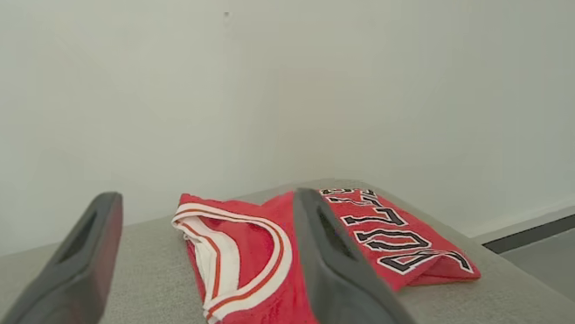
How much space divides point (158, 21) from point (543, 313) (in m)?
0.514

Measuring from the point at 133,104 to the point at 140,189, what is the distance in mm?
124

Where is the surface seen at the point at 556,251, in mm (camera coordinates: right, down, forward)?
(548, 186, 938)

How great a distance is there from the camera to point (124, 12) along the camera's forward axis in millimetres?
535

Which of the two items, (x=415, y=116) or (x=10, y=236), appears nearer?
(x=10, y=236)

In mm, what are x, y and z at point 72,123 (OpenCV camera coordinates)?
(-290, -54, 542)

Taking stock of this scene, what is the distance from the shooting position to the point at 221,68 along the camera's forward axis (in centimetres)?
60.2

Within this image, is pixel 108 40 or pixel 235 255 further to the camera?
pixel 108 40

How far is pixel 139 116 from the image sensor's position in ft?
1.887

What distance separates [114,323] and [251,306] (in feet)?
0.355

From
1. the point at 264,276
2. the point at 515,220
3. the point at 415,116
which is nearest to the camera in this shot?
the point at 264,276

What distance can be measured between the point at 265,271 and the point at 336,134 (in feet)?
1.392

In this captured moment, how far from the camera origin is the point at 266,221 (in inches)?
14.58

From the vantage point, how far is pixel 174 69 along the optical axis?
0.578 meters

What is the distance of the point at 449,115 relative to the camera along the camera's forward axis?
2.543ft

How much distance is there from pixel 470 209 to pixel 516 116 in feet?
0.609

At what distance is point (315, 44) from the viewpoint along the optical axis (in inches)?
25.49

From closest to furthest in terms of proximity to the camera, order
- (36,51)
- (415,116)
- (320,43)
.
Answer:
(36,51) < (320,43) < (415,116)

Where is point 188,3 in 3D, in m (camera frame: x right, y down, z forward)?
(-0.132, -0.211, 0.564)

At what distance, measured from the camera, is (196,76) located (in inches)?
23.29

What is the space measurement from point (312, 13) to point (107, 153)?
0.353 m

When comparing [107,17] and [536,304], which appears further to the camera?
[107,17]

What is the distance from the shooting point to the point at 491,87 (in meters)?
0.792
